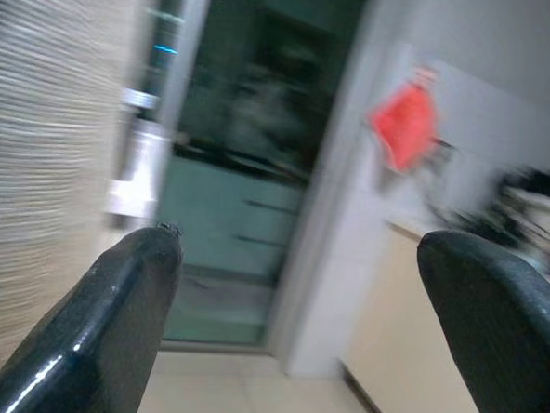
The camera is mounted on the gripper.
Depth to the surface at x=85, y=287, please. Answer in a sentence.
In this image, the depth of the surface at x=85, y=287 is roughly 66 mm.
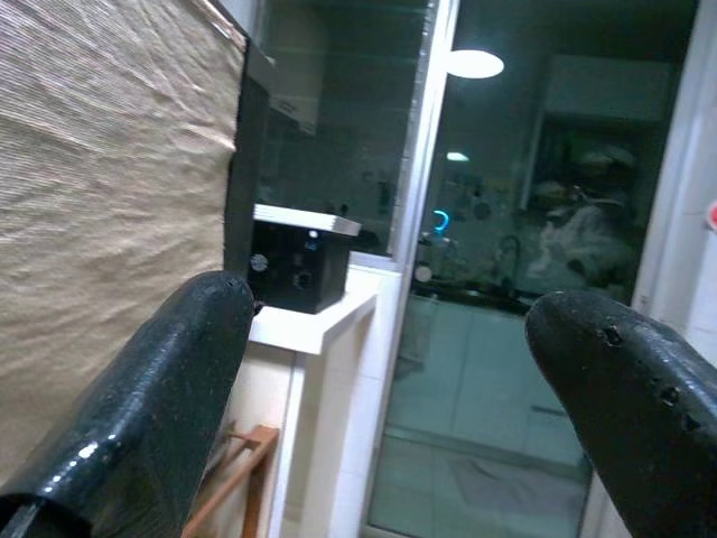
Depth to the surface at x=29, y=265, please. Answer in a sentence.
In this image, the depth of the surface at x=29, y=265 is roughly 246 mm.
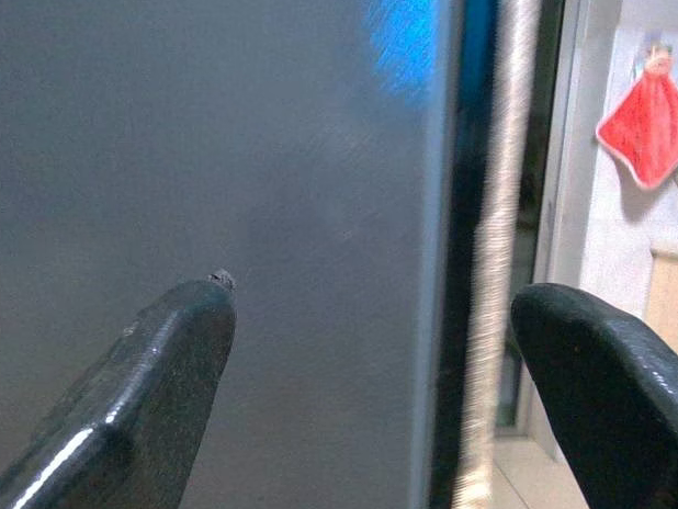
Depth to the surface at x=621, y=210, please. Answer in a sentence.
In this image, the depth of the surface at x=621, y=210 is roughly 1053 mm.
